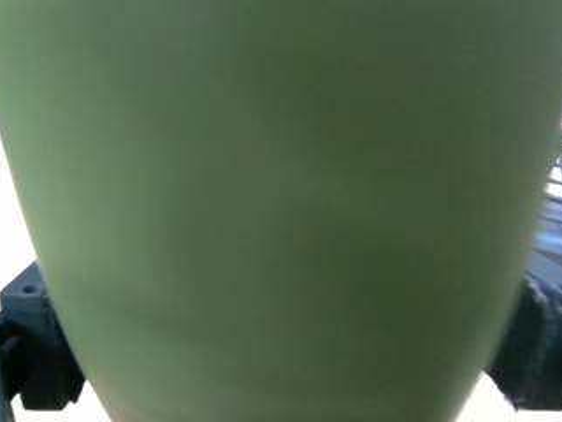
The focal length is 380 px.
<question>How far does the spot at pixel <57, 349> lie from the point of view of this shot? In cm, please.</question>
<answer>It's about 6.7cm away.</answer>
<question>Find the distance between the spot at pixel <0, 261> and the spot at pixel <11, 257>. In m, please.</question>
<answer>0.007m</answer>
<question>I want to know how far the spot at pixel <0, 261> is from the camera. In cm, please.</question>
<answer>25.6cm from the camera.</answer>
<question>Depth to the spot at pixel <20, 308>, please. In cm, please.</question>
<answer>The depth is 6.3cm.</answer>
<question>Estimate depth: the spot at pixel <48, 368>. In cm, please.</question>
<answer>Around 6.8cm.</answer>
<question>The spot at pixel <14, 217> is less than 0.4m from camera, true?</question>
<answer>yep</answer>
